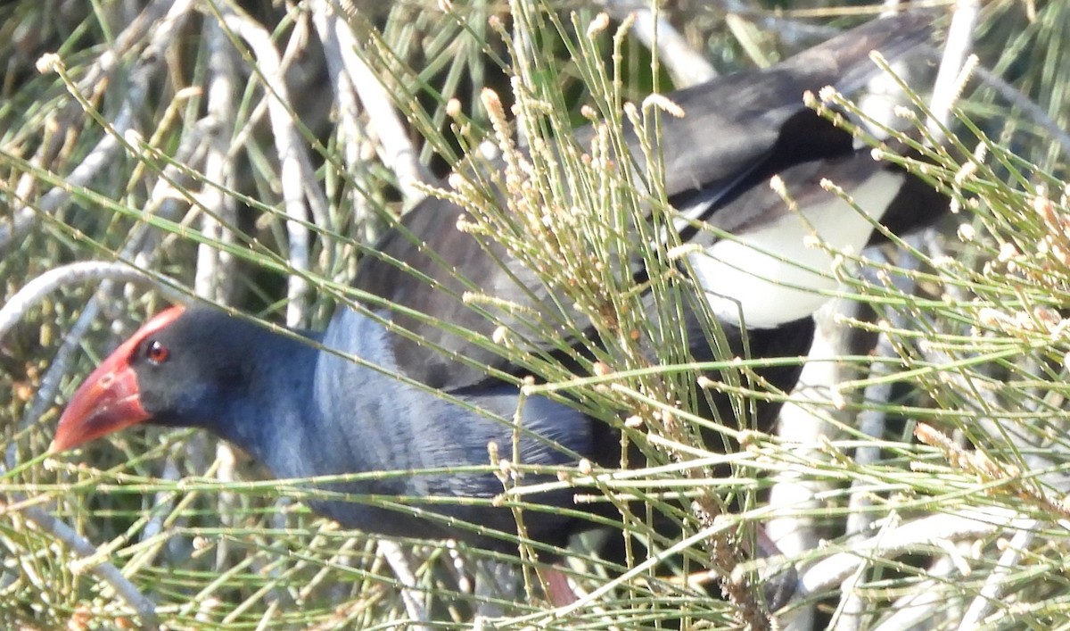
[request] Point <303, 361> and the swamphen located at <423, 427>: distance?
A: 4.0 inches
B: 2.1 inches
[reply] A: 4.0 inches
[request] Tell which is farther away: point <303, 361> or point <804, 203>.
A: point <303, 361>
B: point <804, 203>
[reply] A: point <303, 361>
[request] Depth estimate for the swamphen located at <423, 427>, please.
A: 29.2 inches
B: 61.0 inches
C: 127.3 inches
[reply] A: 29.2 inches
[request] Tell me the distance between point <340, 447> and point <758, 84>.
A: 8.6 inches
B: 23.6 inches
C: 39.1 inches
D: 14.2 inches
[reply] A: 8.6 inches
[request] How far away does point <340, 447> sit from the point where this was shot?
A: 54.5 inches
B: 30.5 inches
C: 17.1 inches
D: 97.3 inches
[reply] B: 30.5 inches
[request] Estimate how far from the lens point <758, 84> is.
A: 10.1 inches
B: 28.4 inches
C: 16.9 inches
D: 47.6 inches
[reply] B: 28.4 inches
